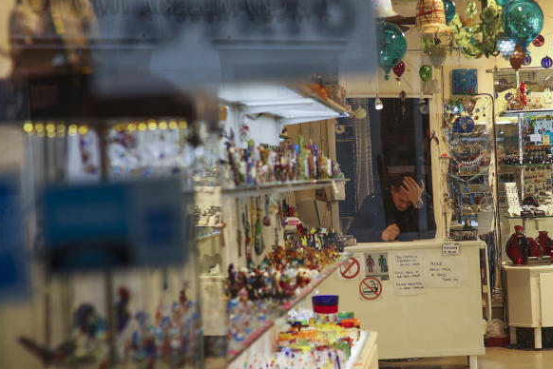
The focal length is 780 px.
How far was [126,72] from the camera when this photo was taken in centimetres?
144

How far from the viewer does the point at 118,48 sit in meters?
1.48

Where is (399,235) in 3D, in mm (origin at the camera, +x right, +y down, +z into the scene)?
(1039, 429, 6514)

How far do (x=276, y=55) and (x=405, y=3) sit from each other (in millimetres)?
2375

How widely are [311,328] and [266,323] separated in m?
1.70

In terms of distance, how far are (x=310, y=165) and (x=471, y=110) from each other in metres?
4.07

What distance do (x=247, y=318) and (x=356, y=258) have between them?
4.16m

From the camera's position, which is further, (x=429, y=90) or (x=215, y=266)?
(x=429, y=90)

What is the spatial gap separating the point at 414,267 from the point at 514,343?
5.21ft

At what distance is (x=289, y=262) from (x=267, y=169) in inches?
25.0

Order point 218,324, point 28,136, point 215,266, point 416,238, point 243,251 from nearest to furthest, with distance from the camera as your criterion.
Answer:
point 28,136, point 218,324, point 215,266, point 243,251, point 416,238

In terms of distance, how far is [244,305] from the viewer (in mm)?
2371

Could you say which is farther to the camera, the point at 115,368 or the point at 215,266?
the point at 215,266

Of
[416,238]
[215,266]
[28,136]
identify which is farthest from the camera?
[416,238]

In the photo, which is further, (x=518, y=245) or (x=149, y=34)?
(x=518, y=245)

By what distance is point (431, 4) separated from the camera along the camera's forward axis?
15.8 feet

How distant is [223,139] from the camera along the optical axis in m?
2.25

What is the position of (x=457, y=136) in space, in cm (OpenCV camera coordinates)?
(176, -47, 747)

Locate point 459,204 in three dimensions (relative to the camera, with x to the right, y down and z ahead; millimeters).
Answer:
(1760, 195, 7390)

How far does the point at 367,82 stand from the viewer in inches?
95.2

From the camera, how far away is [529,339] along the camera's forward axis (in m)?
7.06

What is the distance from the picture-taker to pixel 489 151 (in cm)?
747

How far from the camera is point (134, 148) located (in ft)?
4.43
